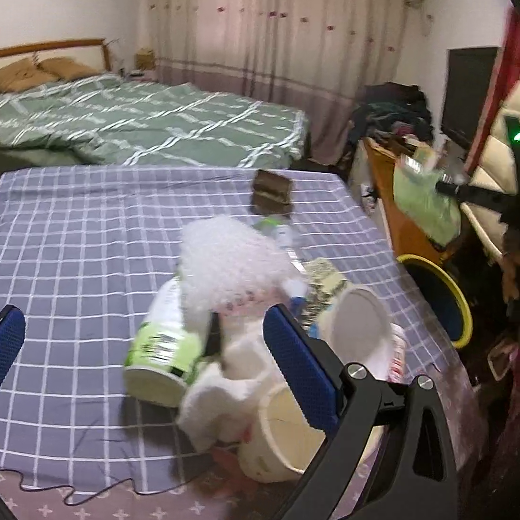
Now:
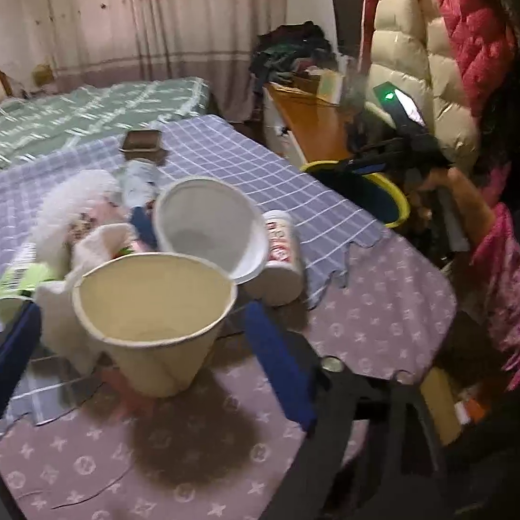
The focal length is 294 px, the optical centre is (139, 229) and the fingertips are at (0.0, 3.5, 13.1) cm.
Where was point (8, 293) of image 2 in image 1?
[153, 366]
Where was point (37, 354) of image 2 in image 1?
[150, 418]
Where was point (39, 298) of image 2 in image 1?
[204, 392]
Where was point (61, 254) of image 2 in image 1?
[209, 323]
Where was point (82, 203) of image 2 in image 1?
[252, 280]
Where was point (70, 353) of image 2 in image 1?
[201, 437]
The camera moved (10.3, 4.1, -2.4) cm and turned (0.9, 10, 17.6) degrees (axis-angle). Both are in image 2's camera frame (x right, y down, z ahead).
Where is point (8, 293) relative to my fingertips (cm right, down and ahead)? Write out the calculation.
In image 1: (153, 366)
Lens distortion: too large to triangulate
Estimated depth ≈ 19.8 cm
Right of the camera ≈ -9.7 cm
Down from the camera ≈ 4.8 cm
Offset = (right, down, depth) − fingertips = (-9.7, 4.8, 19.8) − (0.0, 3.5, 13.1) = (-9.7, 1.3, 6.7) cm
Between the fingers? no
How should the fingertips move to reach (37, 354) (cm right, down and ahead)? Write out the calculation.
In image 1: (150, 418)
Lens distortion: too large to triangulate
Estimated depth ≈ 21.3 cm
Right of the camera ≈ -8.3 cm
Down from the camera ≈ 10.2 cm
Offset = (right, down, depth) − fingertips = (-8.3, 10.2, 21.3) − (0.0, 3.5, 13.1) = (-8.3, 6.7, 8.2) cm
Between the fingers? no
